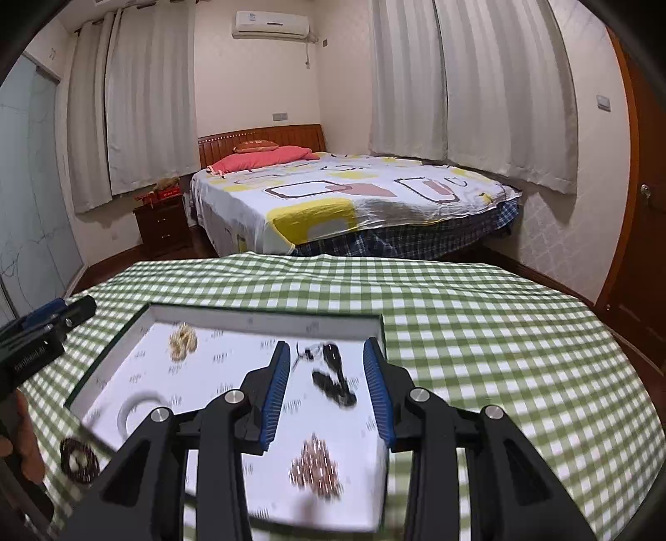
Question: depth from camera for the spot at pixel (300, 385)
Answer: About 0.24 m

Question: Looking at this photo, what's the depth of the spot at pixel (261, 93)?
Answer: About 2.06 m

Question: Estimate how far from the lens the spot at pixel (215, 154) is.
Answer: About 2.06 m

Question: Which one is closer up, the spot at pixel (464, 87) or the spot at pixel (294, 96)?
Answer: The spot at pixel (464, 87)

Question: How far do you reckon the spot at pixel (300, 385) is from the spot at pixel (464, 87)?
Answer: About 1.79 m

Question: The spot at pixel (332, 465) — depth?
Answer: About 0.15 m

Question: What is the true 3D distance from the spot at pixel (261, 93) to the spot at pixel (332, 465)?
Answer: About 2.96 m

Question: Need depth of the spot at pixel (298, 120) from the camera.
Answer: About 2.42 m

